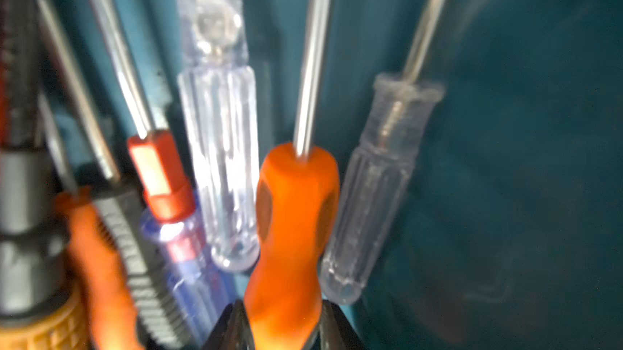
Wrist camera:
<question>What translation of the gripper, in its own frame, lands the fingertips on the smooth orange handle at pixel <96, 259>? Reply in plain English.</question>
<answer>You'd move 6.5 cm left, 2.6 cm up and 0.0 cm back.</answer>
